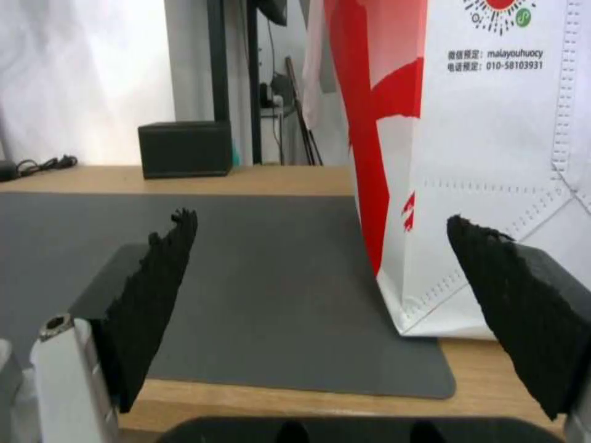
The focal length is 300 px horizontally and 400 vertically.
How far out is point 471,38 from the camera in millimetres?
192

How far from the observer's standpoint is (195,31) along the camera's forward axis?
932 mm

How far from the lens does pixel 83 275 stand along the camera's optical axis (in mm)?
361

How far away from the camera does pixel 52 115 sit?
2.854 feet

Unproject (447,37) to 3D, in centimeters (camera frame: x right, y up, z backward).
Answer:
(10.0, 9.2, -19.5)

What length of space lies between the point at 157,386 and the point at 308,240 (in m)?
0.264

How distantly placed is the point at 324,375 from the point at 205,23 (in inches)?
39.37

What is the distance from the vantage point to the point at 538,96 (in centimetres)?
19.0

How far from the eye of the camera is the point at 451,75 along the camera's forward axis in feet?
0.652

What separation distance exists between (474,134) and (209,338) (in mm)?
249

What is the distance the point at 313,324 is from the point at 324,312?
20 mm

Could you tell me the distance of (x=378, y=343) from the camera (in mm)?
273

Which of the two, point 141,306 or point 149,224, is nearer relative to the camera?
point 141,306

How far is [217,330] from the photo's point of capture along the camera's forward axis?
0.942 ft

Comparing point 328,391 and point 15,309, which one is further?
point 15,309

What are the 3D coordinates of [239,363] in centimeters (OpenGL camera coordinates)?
(-4.9, -8.9, -25.5)

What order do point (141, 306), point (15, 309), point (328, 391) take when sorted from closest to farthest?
1. point (141, 306)
2. point (328, 391)
3. point (15, 309)

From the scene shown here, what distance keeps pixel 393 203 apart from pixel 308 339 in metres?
0.123

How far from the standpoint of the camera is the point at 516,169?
0.655 feet

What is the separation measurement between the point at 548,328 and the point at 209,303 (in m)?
0.294

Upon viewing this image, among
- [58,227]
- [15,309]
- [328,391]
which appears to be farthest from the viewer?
[58,227]

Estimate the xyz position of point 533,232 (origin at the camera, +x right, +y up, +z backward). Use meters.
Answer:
(0.163, -0.005, -0.204)

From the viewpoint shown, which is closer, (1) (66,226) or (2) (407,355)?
(2) (407,355)
